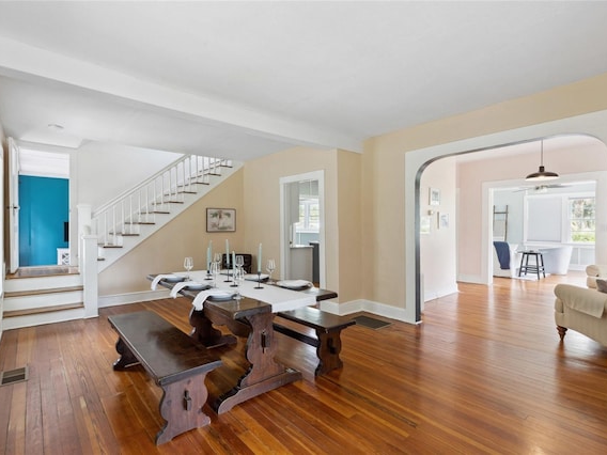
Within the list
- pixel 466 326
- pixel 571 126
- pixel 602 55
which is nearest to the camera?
pixel 602 55

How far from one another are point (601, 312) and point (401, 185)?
243 centimetres

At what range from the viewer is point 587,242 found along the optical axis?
9012mm

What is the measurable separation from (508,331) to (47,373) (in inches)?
192

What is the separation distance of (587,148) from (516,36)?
16.9 ft

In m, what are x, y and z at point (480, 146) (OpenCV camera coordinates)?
(2.01, -0.92, 3.67)

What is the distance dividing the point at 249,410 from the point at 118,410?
0.93 m

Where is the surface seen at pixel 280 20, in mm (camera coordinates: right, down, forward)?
(-149, -1326, 2042)

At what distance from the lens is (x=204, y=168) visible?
688cm

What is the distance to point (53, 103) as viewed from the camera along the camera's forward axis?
3458 mm

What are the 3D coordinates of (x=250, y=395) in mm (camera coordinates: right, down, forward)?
(-399, 1264, 2386)

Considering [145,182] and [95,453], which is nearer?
[95,453]

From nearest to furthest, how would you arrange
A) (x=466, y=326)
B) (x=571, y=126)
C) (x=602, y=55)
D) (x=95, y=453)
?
(x=95, y=453), (x=602, y=55), (x=571, y=126), (x=466, y=326)

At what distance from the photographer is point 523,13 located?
79.3 inches

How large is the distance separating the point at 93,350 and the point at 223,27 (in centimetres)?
332

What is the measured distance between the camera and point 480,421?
6.97ft

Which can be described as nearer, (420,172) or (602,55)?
(602,55)

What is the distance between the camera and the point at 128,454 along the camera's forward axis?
178cm

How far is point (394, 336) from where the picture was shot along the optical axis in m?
3.75

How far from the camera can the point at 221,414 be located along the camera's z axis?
219 centimetres

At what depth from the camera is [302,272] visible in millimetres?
6912

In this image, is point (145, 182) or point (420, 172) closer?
point (420, 172)

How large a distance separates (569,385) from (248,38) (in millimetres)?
3632
